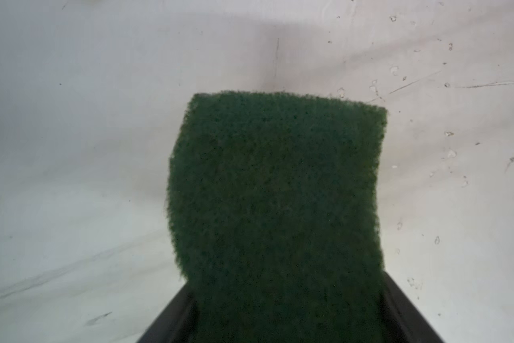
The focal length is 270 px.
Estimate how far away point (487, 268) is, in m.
0.15
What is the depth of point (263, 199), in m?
0.08
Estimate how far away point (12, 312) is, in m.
0.16
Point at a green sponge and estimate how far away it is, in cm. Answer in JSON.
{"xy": [272, 217], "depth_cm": 8.3}
